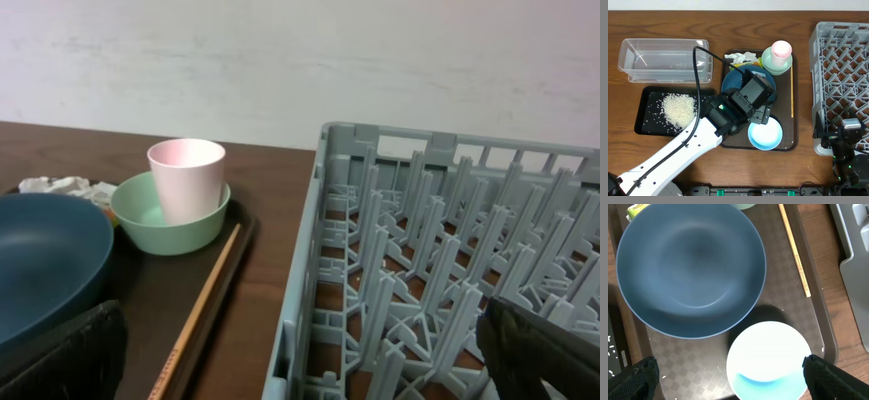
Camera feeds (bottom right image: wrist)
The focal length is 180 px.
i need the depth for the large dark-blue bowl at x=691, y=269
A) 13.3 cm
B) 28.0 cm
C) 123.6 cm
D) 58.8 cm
B
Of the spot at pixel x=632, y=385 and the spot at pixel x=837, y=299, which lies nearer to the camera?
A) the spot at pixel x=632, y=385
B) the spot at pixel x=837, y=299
A
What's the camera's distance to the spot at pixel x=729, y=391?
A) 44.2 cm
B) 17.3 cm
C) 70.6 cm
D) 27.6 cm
D
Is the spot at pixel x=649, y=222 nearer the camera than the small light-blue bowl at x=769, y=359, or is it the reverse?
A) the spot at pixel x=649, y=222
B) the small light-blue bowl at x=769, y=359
A
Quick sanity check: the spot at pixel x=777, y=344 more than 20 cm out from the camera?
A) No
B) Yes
B
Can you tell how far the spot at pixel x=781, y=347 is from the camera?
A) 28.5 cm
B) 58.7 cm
A
